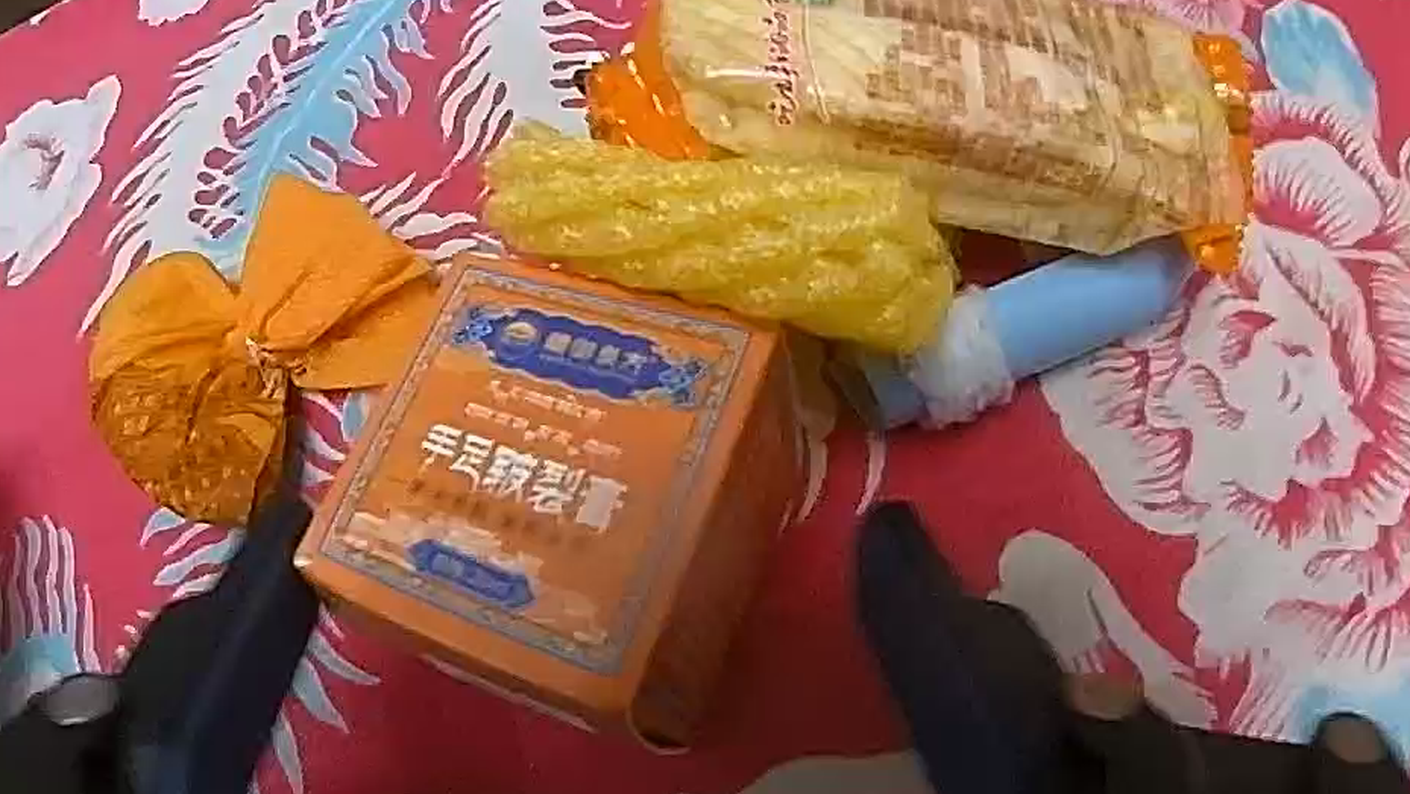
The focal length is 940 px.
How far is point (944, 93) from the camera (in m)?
0.112
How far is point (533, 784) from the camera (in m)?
0.123
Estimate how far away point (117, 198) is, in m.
0.220
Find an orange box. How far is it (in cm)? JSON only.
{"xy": [568, 494], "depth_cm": 9.8}
